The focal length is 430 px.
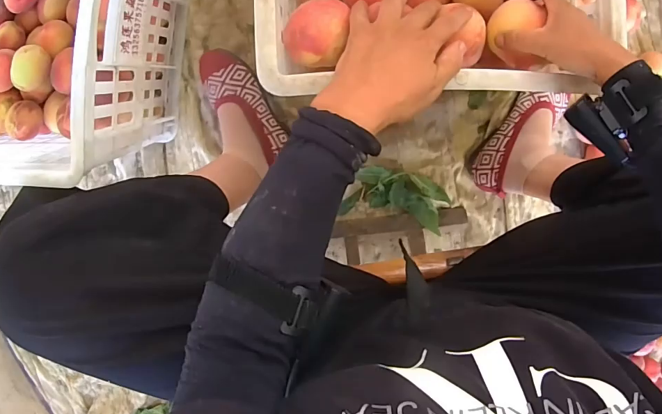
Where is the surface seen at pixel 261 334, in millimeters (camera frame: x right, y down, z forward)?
(-48, 83, 273)

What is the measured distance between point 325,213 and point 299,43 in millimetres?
168

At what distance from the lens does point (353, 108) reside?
29.3 centimetres

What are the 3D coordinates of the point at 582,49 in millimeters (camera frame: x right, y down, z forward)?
(207, -138, 298)

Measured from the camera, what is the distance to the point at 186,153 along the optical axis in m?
0.66

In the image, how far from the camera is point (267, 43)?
34.6 centimetres

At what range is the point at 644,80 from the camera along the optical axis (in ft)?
0.85

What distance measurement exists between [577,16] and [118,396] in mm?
1017

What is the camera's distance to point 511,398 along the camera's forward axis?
8.35 inches

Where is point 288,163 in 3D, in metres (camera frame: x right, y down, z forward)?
(-0.030, -0.030, 0.291)

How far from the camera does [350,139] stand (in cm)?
28.8

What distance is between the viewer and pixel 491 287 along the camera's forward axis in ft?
1.36

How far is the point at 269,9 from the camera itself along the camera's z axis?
1.109 ft

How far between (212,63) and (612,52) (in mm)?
511

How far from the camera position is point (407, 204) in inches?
26.66
